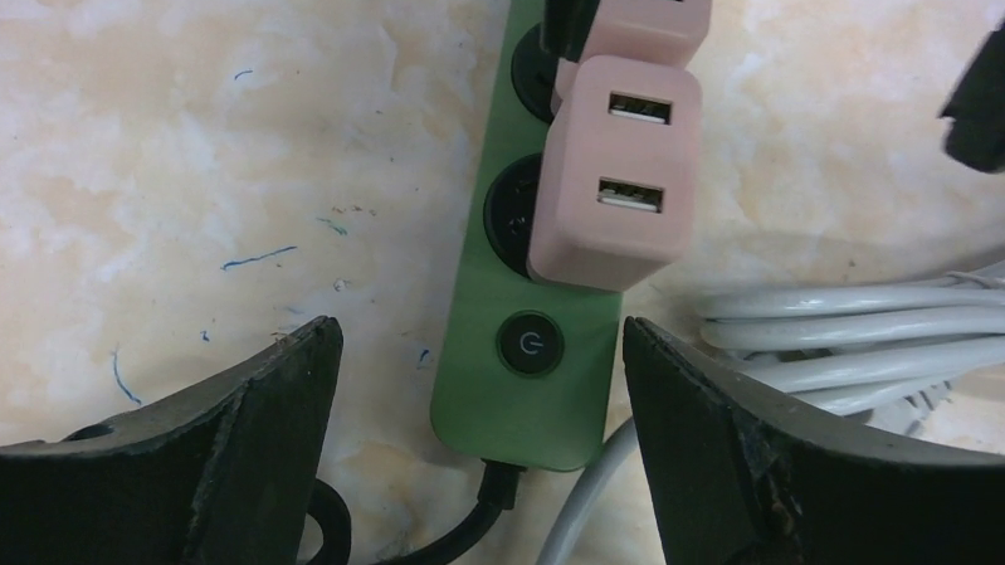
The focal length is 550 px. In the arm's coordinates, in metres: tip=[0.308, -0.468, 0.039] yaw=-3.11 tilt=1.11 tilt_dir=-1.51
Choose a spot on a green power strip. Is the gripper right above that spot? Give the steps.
Green power strip: at (513, 417)
Going straight down, the gripper lands at: (480, 333)
Gap right in the picture: about 0.008 m
Gap up in the picture: about -0.021 m
Picture right, in the arm's axes = (cos(yaw), sin(yaw)) = (cos(-3.11), sin(-3.11)) = (-1.000, -0.032)
Picture up, in the arm's axes = (-sin(yaw), cos(yaw)) = (0.032, -1.000)
Move = gap right * picture right + gap up * picture up = 0.008 * (-1.000, -0.032) + (-0.021) * (0.032, -1.000) = (-0.009, 0.021) m
Target = tip + move = (0.308, -0.468) + (-0.009, 0.021) = (0.299, -0.447) m
Distance to move = sqrt((-0.009)^2 + 0.021^2) = 0.023 m
Lined up (within 0.02 m)? 0.023 >= 0.02, so no
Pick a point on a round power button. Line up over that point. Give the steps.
Round power button: at (528, 335)
Going straight down, the gripper lands at: (480, 333)
Gap right in the picture: about 0.013 m
Gap up in the picture: about -0.001 m
Picture right, in the arm's axes = (cos(yaw), sin(yaw)) = (cos(-3.11), sin(-3.11)) = (-1.000, -0.032)
Picture up, in the arm's axes = (-sin(yaw), cos(yaw)) = (0.032, -1.000)
Move = gap right * picture right + gap up * picture up = 0.013 * (-1.000, -0.032) + (-0.001) * (0.032, -1.000) = (-0.013, 0.001) m
Target = tip + move = (0.308, -0.468) + (-0.013, 0.001) = (0.295, -0.467) m
Distance to move = sqrt((-0.013)^2 + 0.001^2) = 0.013 m
Lined up before the move (within 0.02 m)? 0.013 < 0.02, so yes
